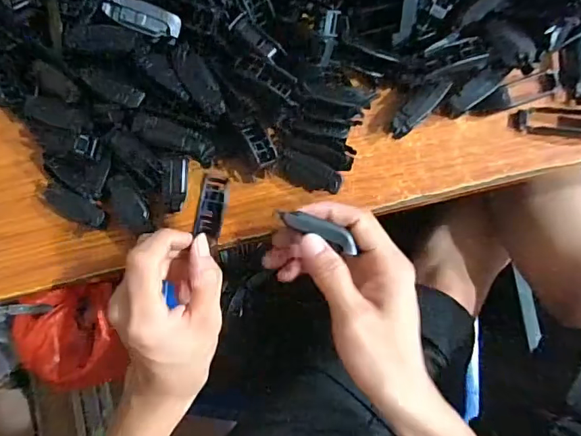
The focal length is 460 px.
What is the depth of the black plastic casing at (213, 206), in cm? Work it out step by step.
Edges: (224, 177), (210, 246)
Physical span ≈ 4.3 cm
Span in pixels = √((224 - 210)² + (246 - 177)²) = 70 px
Distance = focal length × physical span / span in pixels = 460 × 4.3 / 70 = 28.3 cm
